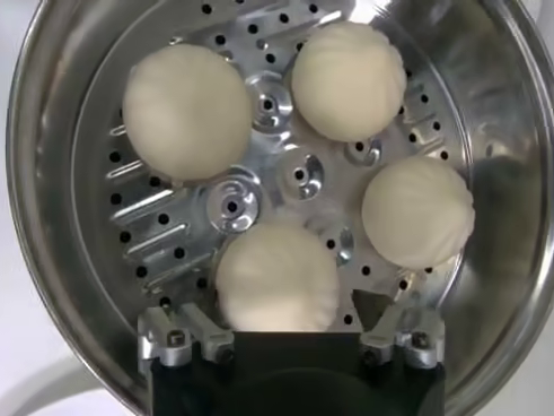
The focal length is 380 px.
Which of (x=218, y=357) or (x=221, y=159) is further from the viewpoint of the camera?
(x=221, y=159)

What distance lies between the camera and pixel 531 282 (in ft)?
0.700

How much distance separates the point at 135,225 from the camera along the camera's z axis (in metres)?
0.224

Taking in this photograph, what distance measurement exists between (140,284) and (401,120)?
21.0cm

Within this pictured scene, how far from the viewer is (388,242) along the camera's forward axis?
24.7cm

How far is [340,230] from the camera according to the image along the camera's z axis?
25.7cm

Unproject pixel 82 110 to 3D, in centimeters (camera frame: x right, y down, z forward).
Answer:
(-10.5, -5.3, 19.9)

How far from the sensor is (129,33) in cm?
21.3

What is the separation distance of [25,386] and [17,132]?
0.266m

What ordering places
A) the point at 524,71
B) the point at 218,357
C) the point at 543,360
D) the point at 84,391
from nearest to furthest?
the point at 218,357
the point at 524,71
the point at 84,391
the point at 543,360

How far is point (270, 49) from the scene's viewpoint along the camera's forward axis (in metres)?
0.252

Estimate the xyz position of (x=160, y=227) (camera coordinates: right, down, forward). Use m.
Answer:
(-0.072, 0.012, 0.229)

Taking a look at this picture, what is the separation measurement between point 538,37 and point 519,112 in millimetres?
44

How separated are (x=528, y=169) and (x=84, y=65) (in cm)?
26.1

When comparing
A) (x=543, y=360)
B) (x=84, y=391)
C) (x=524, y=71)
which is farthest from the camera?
(x=543, y=360)

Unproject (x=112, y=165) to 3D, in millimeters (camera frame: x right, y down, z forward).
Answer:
(-97, -25, 219)

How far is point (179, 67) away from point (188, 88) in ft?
0.040

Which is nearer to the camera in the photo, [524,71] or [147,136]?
[147,136]

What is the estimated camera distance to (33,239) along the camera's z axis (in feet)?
0.586

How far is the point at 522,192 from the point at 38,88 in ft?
0.878

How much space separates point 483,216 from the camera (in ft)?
0.815

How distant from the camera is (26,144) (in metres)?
0.167

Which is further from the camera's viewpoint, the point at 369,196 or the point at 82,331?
the point at 369,196
